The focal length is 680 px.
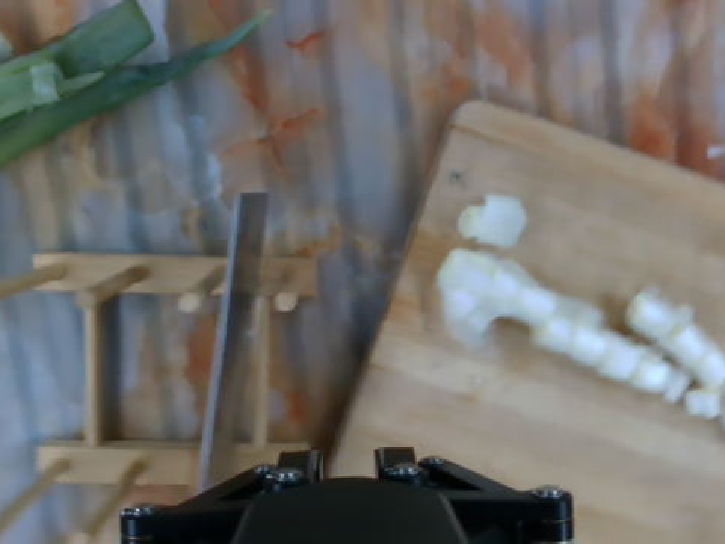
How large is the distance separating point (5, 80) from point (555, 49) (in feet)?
0.946

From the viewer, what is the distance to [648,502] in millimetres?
416

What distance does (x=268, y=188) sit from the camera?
1.291 ft

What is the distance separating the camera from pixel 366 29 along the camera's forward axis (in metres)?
0.384

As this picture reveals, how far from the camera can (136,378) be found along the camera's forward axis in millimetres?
405

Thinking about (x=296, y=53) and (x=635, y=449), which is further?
(x=635, y=449)

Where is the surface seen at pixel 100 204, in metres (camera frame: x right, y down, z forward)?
(-0.150, -0.038, 0.390)

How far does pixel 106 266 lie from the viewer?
38.4 cm

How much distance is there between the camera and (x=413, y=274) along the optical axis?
1.272 ft

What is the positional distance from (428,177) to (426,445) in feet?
0.516

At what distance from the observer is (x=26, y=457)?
40.9 centimetres

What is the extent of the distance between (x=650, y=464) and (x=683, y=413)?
0.037 metres

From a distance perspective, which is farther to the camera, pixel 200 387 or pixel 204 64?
pixel 200 387

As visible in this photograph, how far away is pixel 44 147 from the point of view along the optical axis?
1.259 ft

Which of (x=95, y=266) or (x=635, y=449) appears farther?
(x=635, y=449)

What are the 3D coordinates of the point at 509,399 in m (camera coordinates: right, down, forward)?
(0.087, 0.075, 0.401)

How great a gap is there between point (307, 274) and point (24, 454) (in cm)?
20.4

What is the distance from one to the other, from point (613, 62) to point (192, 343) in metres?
0.294

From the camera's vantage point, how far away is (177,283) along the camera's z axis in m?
0.381

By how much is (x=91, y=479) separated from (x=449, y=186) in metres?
0.268

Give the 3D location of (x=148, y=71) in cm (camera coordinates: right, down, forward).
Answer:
(-11.5, -10.8, 37.0)
